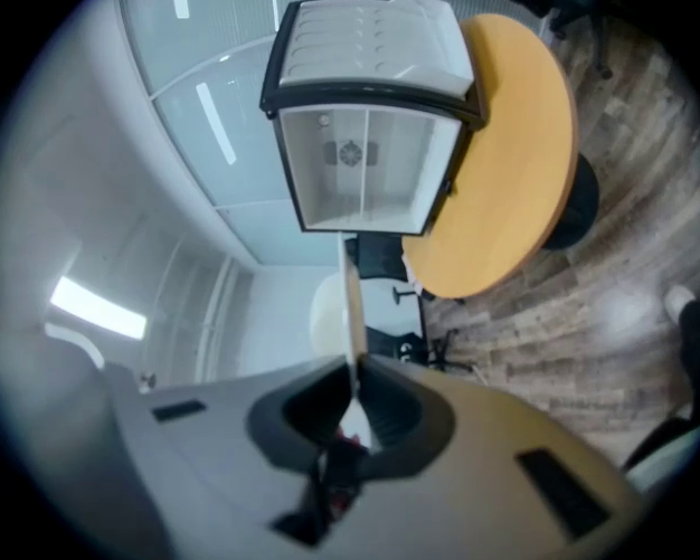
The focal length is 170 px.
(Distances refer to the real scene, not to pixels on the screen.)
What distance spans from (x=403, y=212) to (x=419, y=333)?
1790 millimetres

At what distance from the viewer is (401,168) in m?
0.528

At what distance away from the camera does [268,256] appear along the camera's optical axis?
2.061 meters

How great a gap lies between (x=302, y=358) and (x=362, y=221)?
184.8 cm

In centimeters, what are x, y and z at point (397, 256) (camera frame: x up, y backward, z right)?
(21.4, -148.8, 43.3)

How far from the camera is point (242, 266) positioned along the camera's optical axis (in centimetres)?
231.0

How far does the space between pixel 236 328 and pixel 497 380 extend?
110.41 inches

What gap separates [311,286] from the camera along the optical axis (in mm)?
2225

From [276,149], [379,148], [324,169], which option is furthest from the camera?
[276,149]

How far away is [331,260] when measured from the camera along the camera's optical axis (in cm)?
212.5

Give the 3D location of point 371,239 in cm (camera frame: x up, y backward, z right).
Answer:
(36.5, -148.7, 19.7)

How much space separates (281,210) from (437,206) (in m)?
1.302

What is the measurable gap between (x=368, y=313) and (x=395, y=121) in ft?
6.316

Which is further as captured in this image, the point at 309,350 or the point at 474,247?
the point at 309,350

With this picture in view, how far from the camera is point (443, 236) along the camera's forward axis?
47.1 centimetres

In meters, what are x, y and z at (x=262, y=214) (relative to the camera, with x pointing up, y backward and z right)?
(0.603, -1.390, -0.812)

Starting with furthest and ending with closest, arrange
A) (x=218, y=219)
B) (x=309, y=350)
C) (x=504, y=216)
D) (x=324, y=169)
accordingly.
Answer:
(x=309, y=350), (x=218, y=219), (x=324, y=169), (x=504, y=216)

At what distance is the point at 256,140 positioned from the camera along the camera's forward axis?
2.590ft

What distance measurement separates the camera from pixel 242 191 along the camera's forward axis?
1149 millimetres

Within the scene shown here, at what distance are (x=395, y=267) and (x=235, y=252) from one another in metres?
1.993

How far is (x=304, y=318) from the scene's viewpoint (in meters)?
2.073

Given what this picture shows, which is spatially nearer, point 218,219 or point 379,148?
point 379,148
